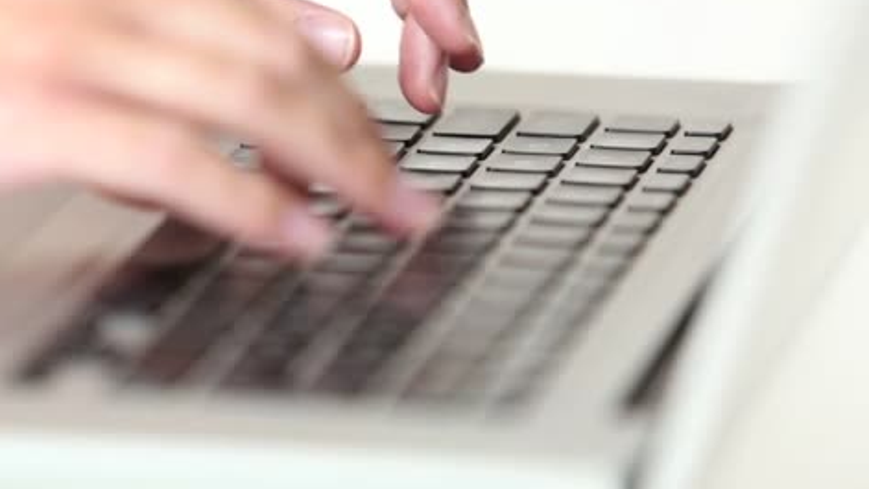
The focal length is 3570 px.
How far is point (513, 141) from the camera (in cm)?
80.4
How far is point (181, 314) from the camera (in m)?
0.644
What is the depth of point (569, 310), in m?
0.643
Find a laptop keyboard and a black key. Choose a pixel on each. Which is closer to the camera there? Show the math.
Laptop keyboard: at (428, 286), depth: about 66.2 cm
Black key: at (476, 122), depth: about 82.4 cm
Comparison: 66.2 < 82.4
Closer to the camera: laptop keyboard
